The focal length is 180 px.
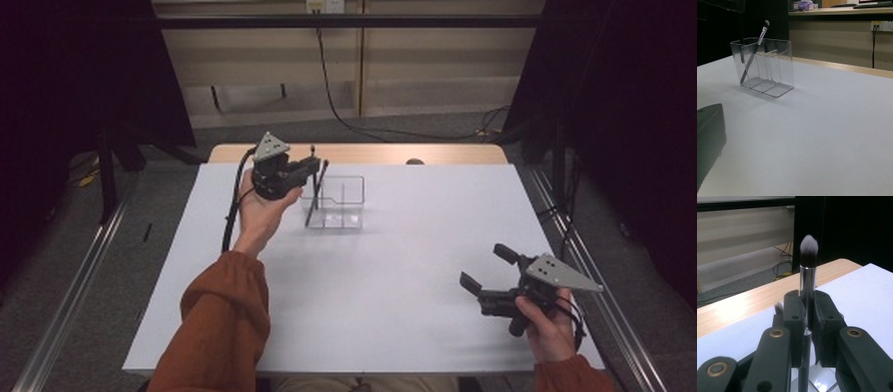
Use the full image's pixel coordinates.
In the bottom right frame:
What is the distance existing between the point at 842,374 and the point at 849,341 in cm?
1.8

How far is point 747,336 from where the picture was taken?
292 millimetres

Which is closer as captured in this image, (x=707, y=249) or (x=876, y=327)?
(x=876, y=327)

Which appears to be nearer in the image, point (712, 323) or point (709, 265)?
point (712, 323)

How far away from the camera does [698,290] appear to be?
1.394 m

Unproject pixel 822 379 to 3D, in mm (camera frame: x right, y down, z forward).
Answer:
(37, 115, 240)

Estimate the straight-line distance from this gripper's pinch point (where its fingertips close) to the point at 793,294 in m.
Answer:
0.018

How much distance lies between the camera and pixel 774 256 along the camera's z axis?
2.067 meters

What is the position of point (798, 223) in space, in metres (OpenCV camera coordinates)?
(0.024, -0.501, 1.256)

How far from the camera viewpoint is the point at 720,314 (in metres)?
0.355

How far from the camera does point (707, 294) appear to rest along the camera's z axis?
1442mm

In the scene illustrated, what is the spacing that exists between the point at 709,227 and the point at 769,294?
1.062 m

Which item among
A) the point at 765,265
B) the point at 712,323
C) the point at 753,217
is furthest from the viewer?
the point at 765,265

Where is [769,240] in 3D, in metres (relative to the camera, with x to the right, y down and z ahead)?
(-0.235, -0.499, 1.646)

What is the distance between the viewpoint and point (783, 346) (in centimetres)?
6.2

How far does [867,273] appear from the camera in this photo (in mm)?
518

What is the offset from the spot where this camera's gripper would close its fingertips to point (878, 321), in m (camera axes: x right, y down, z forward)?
(0.160, 0.047, 0.242)

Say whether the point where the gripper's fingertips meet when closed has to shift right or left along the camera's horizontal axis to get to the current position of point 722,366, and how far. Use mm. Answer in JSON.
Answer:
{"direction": "left", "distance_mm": 28}

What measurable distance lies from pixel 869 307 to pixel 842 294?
0.066 meters

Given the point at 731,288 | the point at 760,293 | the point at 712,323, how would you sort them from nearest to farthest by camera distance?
the point at 712,323
the point at 760,293
the point at 731,288

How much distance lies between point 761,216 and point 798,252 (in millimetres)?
442

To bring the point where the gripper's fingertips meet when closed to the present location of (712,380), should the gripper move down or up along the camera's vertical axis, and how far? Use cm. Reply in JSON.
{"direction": "down", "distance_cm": 1.7}

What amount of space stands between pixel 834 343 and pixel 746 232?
151.2 cm

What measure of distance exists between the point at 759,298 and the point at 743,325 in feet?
0.359

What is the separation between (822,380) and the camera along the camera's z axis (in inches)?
9.38

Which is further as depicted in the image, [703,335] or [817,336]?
[703,335]

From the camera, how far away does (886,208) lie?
3.114 feet
